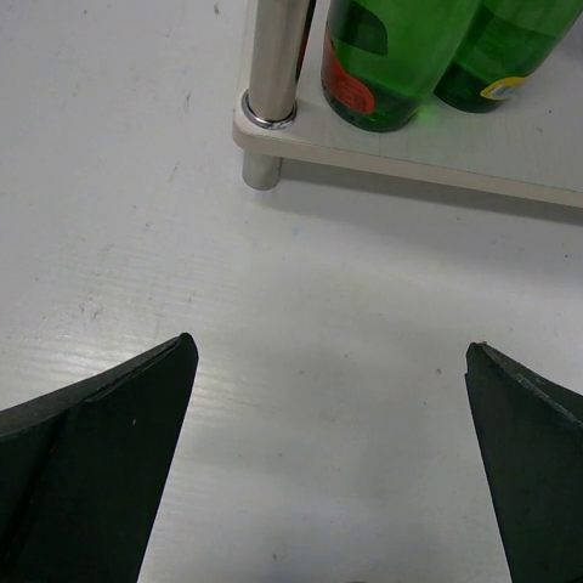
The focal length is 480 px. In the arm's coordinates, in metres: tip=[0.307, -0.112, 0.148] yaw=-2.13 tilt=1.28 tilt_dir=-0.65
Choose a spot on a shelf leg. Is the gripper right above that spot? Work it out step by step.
Shelf leg: pixel (283, 21)
Going straight down, the gripper lands at: (271, 411)
Error right in the picture ≈ -0.024 m (as if seen from straight overhead; perspective puts the point's pixel right of the landing spot)
Error up in the picture ≈ 0.143 m
Picture right, in the arm's axes = (cos(yaw), sin(yaw)) = (cos(-2.13), sin(-2.13)) = (-0.531, -0.848)
Picture up, in the arm's axes = (-sin(yaw), cos(yaw)) = (0.848, -0.531)
Move = error right × picture right + error up × picture up = -0.024 × (-0.531, -0.848) + 0.143 × (0.848, -0.531) = (0.134, -0.056) m
Goal = tip + move = (0.307, -0.112) + (0.134, -0.056) = (0.441, -0.168) m
Length of the move = √(0.134² + (-0.056)²) = 0.145 m
Lined up (within 0.02 m)? 0.145 ≥ 0.02, so no
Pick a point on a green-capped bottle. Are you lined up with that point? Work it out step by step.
Green-capped bottle: pixel (513, 35)
Going straight down, the gripper lands at: (271, 411)
Error right in the picture ≈ 0.092 m
Error up in the picture ≈ 0.175 m
Picture right, in the arm's axes = (cos(yaw), sin(yaw)) = (cos(-2.13), sin(-2.13)) = (-0.531, -0.848)
Picture up, in the arm's axes = (-sin(yaw), cos(yaw)) = (0.848, -0.531)
Move = error right × picture right + error up × picture up = 0.092 × (-0.531, -0.848) + 0.175 × (0.848, -0.531) = (0.100, -0.171) m
Goal = tip + move = (0.307, -0.112) + (0.100, -0.171) = (0.407, -0.283) m
Length of the move = √(0.100² + (-0.171)²) = 0.198 m
Lined up (within 0.02 m)? 0.198 ≥ 0.02, so no
